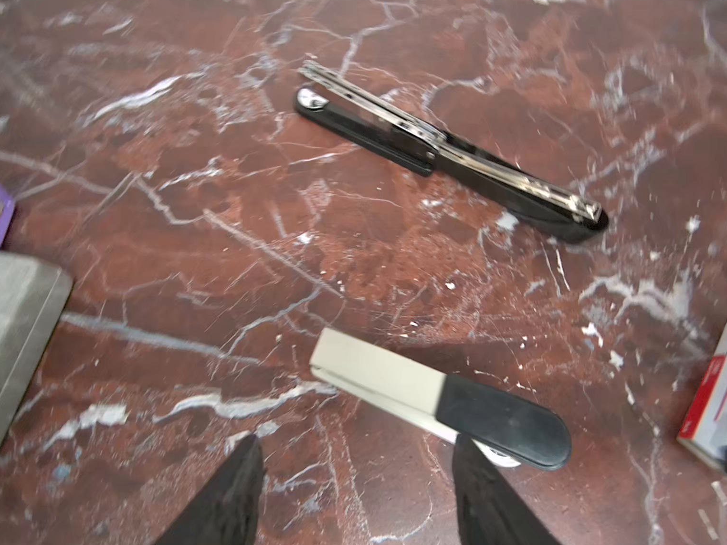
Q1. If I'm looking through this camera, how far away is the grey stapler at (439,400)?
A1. 7 in

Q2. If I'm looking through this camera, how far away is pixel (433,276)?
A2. 10 in

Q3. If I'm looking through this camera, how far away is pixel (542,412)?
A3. 7 in

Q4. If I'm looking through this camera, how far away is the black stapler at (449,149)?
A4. 11 in

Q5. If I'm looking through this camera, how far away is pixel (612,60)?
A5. 14 in

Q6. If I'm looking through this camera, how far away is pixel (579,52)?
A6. 14 in

